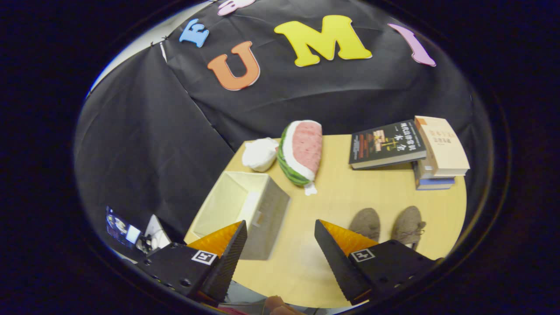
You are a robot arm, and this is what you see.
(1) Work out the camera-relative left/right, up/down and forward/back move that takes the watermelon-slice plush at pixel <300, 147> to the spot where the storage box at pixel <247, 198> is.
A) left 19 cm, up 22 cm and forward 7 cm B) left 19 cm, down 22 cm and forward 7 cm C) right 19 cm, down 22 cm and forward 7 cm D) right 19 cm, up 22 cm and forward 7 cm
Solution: B) left 19 cm, down 22 cm and forward 7 cm
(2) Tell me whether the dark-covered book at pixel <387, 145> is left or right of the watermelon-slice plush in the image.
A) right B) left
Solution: A) right
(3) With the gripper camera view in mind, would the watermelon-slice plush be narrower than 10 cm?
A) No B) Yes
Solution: A) No
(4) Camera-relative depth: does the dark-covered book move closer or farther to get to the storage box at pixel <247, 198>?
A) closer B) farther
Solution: B) farther
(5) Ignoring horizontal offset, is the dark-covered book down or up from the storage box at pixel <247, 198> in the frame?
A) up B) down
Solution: A) up
